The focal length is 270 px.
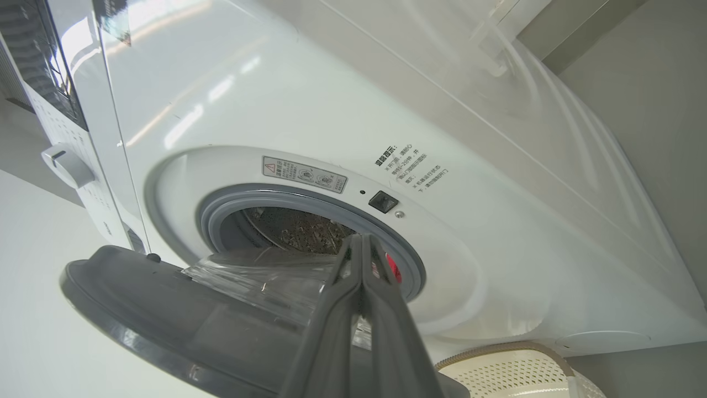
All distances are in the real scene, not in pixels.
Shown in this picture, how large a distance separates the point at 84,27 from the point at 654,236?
57.2 centimetres

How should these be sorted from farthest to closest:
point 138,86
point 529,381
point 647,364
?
point 529,381 > point 647,364 > point 138,86

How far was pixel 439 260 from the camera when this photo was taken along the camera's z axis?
0.298 meters

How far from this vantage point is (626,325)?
0.268 meters

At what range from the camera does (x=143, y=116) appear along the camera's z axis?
0.698 ft

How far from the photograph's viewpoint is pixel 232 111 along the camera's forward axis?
0.184 meters

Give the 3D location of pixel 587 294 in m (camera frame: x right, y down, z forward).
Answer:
(0.216, 0.088, 0.241)

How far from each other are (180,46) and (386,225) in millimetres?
212

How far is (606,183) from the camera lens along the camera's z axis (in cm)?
29.7

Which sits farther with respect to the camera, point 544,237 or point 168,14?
point 544,237

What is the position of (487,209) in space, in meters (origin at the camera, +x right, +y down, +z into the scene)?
(0.095, 0.007, 0.191)

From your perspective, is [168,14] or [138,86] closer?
[168,14]

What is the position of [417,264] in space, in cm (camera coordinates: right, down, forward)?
(7.6, 7.7, 31.7)

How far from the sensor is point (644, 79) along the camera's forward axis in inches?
18.60

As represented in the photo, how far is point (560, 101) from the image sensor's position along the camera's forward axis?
1.208 ft

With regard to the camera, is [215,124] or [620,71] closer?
[215,124]

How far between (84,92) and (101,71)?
4.4 centimetres

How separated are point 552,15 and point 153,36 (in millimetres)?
879

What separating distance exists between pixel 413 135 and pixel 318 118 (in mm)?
60

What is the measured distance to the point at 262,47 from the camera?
0.145 metres

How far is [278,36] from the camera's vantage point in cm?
14.0

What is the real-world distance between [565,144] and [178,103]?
364mm

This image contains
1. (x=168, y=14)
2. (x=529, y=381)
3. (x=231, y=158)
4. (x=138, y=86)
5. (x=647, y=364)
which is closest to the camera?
(x=168, y=14)
